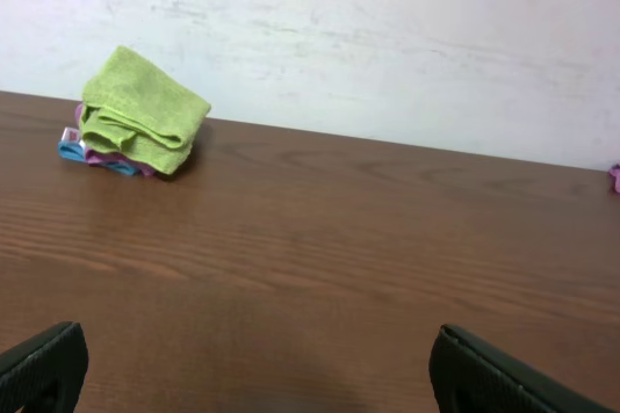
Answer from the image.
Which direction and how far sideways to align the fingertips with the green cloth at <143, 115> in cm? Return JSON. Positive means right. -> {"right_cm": -12.1}
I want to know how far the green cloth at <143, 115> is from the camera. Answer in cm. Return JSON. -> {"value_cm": 40.6}
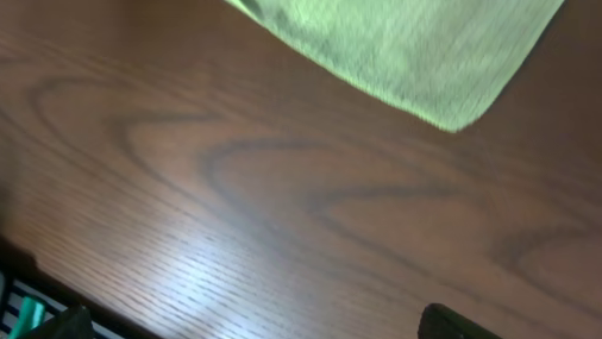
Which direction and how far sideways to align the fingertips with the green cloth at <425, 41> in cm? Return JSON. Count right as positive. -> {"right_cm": 12.8}
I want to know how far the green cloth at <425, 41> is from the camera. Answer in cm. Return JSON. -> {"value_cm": 28.6}
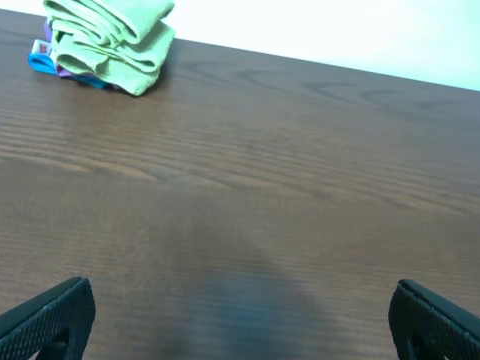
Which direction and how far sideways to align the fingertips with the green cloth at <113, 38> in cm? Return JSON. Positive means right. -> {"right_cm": -14.3}
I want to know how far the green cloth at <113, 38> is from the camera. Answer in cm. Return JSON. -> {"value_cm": 36.7}
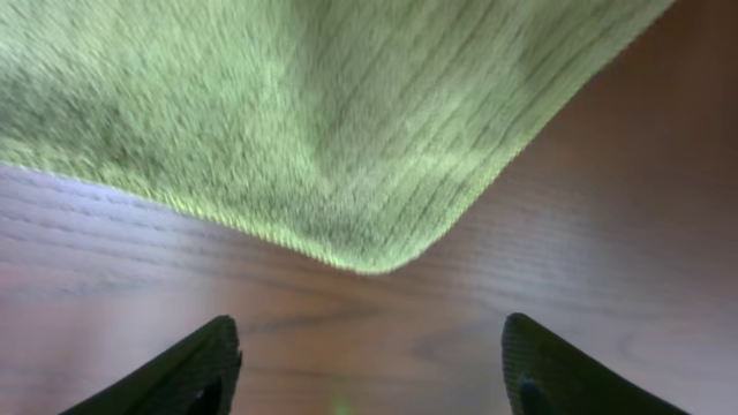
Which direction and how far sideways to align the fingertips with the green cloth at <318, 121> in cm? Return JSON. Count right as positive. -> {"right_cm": -1.7}
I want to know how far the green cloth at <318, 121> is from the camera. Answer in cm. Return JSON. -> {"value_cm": 13.3}
